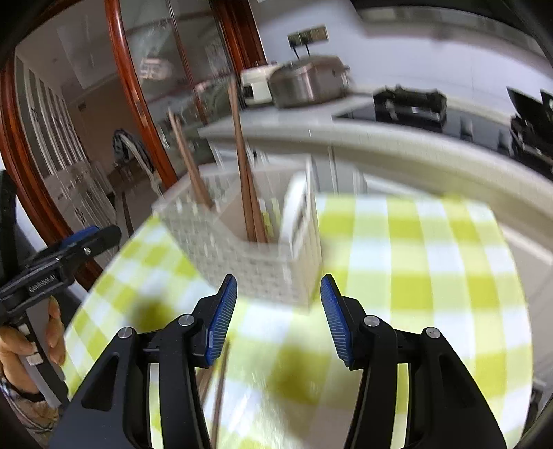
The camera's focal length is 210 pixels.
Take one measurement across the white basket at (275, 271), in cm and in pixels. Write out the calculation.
True size ≈ 15.2 cm
Edge pixels: (233, 166), (240, 294)
Size in the image = √((240 - 233)² + (294 - 166)²) = 128 px
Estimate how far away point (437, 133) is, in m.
0.32
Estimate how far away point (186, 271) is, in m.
0.33
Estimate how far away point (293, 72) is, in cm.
62.4
